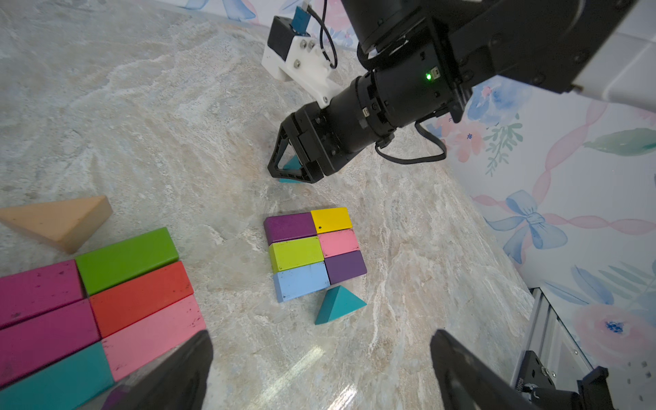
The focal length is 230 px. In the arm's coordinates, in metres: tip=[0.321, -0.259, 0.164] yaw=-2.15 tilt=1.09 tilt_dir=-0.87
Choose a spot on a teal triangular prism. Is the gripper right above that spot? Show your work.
Teal triangular prism: at (337, 305)
Where the gripper would land: (243, 348)
Offset right in the image ≈ 0.086 m
Offset up in the image ≈ 0.037 m
Image right, in the arm's axes = (cos(yaw), sin(yaw)) = (cos(-2.15), sin(-2.15)) = (-0.547, -0.837)
Image up, in the arm's axes = (-sin(yaw), cos(yaw)) = (0.837, -0.547)
Move = offset right × image right + offset up × image up = 0.086 × (-0.547, -0.837) + 0.037 × (0.837, -0.547) = (-0.016, -0.092) m
New position = tip + move = (0.321, -0.259) + (-0.016, -0.092) = (0.305, -0.351) m
Length of the move = √((-0.016)² + (-0.092)²) = 0.093 m
Lined up (within 0.02 m)? 0.093 ≥ 0.02, so no
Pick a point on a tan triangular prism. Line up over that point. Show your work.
Tan triangular prism: at (60, 221)
Where the gripper would land: (243, 348)
Offset right in the image ≈ -0.146 m
Offset up in the image ≈ 0.070 m
Image right, in the arm's axes = (cos(yaw), sin(yaw)) = (cos(-2.15), sin(-2.15)) = (-0.547, -0.837)
Image up, in the arm's axes = (-sin(yaw), cos(yaw)) = (0.837, -0.547)
Move = offset right × image right + offset up × image up = -0.146 × (-0.547, -0.837) + 0.070 × (0.837, -0.547) = (0.138, 0.084) m
New position = tip + move = (0.321, -0.259) + (0.138, 0.084) = (0.459, -0.175) m
Length of the move = √(0.138² + 0.084²) = 0.162 m
Already lined up (within 0.02 m)? 0.162 ≥ 0.02, so no
